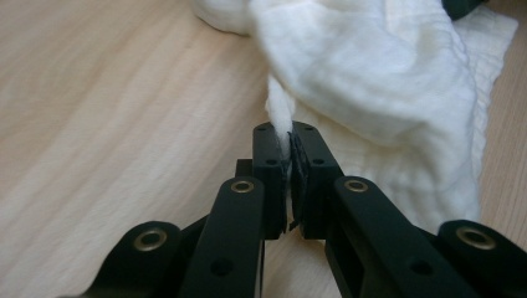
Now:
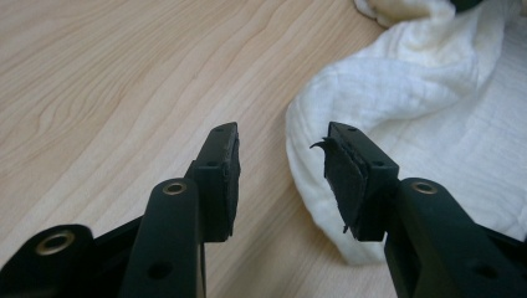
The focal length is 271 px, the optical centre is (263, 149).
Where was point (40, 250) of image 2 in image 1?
on the gripper
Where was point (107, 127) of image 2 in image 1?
[84, 106]
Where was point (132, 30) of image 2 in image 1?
out of view
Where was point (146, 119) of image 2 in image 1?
[132, 97]
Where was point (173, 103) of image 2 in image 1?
[164, 78]
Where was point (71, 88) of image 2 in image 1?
[35, 58]
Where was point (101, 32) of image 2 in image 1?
out of view
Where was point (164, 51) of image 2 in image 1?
[150, 13]
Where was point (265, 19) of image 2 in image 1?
out of view
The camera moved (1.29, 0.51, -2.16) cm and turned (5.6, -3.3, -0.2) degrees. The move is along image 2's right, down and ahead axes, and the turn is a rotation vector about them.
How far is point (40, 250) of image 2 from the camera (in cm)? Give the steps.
Match in image 1: it moves with the camera, so can't triangulate
Depth by eye ≈ 5.5 cm
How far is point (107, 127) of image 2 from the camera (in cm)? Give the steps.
Match in image 1: (84, 106)
Lens distortion: small
With the camera's turn undone = (84, 106) rotated by (-5.6, 3.3, 0.2) degrees = (107, 133)
Parallax in y = 133 − 127 = 6 px, too small to triangulate
Depth by eye ≈ 15.8 cm
